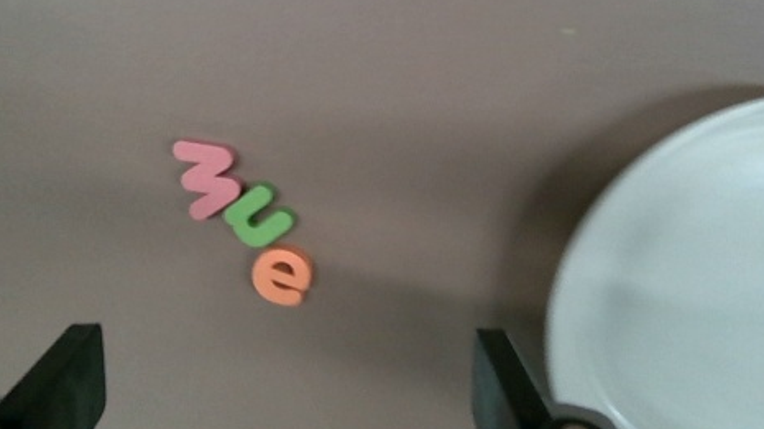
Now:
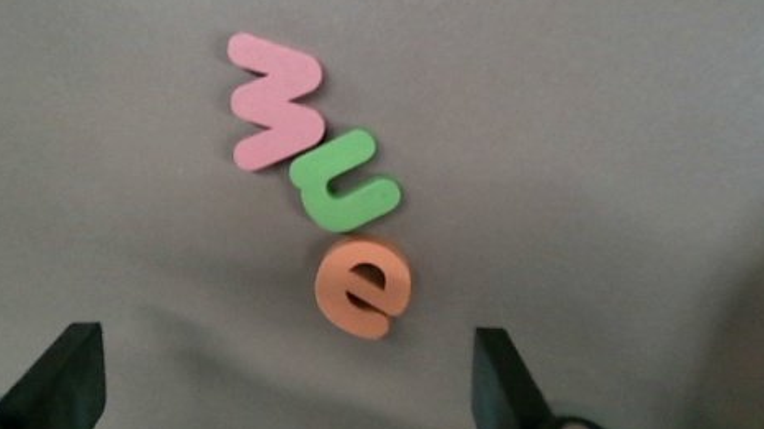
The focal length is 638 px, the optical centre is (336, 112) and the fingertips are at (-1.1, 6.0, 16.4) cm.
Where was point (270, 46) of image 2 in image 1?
[199, 146]
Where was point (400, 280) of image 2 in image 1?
[303, 269]
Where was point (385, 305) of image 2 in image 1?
[297, 284]
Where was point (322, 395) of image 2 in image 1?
[272, 343]
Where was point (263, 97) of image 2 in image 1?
[199, 176]
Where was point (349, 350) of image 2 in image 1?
[280, 315]
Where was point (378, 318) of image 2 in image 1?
[294, 292]
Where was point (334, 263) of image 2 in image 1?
[261, 265]
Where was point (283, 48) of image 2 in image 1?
[207, 146]
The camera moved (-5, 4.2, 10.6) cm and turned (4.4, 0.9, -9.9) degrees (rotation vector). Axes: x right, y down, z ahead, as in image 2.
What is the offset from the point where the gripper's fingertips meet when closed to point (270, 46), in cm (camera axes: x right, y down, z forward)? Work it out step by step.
In image 1: (199, 146)
Lens distortion: small
Without the rotation = (199, 146) rotated by (-4.4, -0.9, 9.9) degrees = (180, 170)
Parallax in y = 170 - 46 = 124 px
Pixels from centre = 170 - 112 = 58 px
Depth = (focal length * move down - pixels from centre * move ahead) / parallax = (638 * 4.2 - 58 * 10.6) / 124 = (2679.6 - 614.8) / 124 = 2064.8 / 124 = 16.7 cm
Right of the camera = (x - centre x) * depth / focal length = (270 - 336) * 16.7 / 638 = -1.7 cm
Down from the camera = (y - centre y) * depth / focal length = (46 - 112) * 16.7 / 638 = -1.7 cm
From the fingertips = (right, down, depth) - fingertips = (-1.7, -1.7, 16.7) - (-1.1, 6.0, 16.4) = (-0.6, -7.7, 0.3) cm
Is that point where the fingertips would close? no
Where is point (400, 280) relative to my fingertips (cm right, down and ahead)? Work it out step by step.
In image 1: (303, 269)
Lens distortion: small
Without the rotation = (303, 269) rotated by (-4.4, -0.9, 9.9) degrees = (261, 313)
Parallax in x = 261 - 400 = -139 px
Pixels from centre = 261 - 336 = -75 px
Depth = (focal length * move right - pixels from centre * move ahead) / parallax = (638 * (-5) - (-75) * 10.6) / (-139) = (-3190 - (-795)) / (-139) = -2395 / (-139) = 17.2 cm
Right of the camera = (x - centre x) * depth / focal length = (400 - 336) * 17.2 / 638 = 1.7 cm
Down from the camera = (y - centre y) * depth / focal length = (280 - 112) * 17.2 / 638 = 4.5 cm
From the fingertips = (right, down, depth) - fingertips = (1.7, 4.5, 17.2) - (-1.1, 6.0, 16.4) = (2.8, -1.5, 0.8) cm
Is that point where the fingertips would close? maybe
